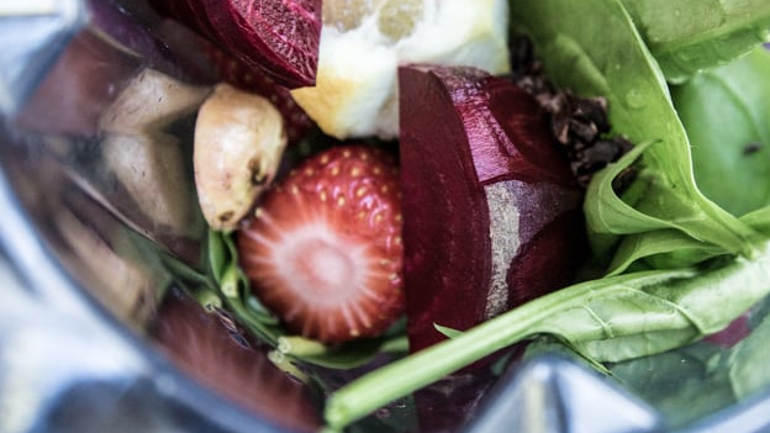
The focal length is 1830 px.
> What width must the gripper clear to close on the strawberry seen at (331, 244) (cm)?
roughly 2.8 cm
